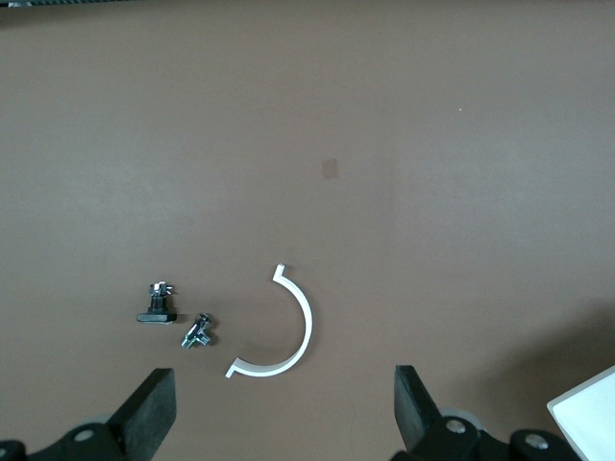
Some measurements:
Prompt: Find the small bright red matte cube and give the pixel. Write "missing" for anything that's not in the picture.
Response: missing

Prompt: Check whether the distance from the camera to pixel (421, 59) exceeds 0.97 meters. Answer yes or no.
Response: No.

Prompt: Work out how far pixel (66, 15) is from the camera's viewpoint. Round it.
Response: Pixel (66, 15) sits about 0.61 meters away.

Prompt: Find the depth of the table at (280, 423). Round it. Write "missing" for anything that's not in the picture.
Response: That's 0.59 meters.

